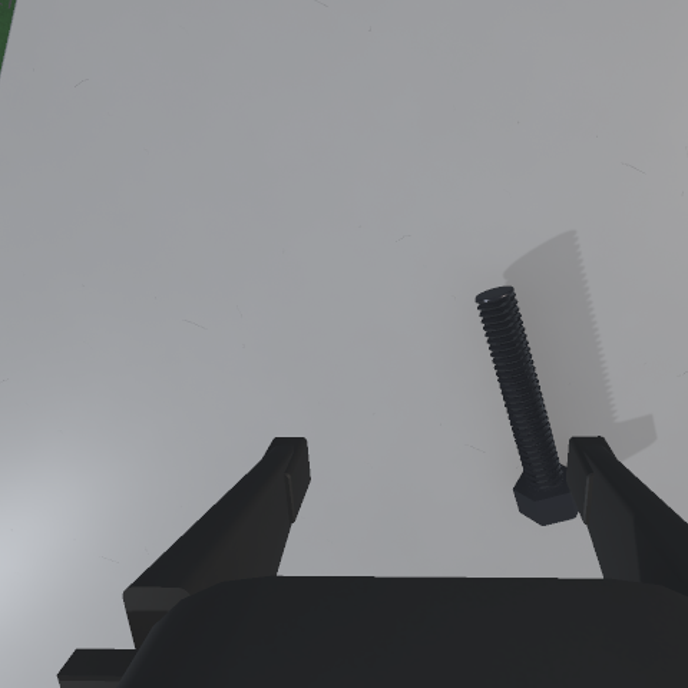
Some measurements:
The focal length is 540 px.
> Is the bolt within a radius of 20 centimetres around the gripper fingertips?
yes
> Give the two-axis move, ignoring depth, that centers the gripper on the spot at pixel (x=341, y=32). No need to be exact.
4 centimetres to the left, 14 centimetres up
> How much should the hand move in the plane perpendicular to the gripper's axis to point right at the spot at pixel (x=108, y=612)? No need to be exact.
20 centimetres to the left, 18 centimetres down
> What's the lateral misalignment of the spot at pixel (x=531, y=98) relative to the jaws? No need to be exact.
4 centimetres to the right
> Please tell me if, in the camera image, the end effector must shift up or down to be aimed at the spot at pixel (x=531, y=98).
up
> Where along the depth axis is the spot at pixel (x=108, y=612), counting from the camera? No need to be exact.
34 centimetres
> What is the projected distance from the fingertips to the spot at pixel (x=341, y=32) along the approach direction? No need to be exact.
13 centimetres
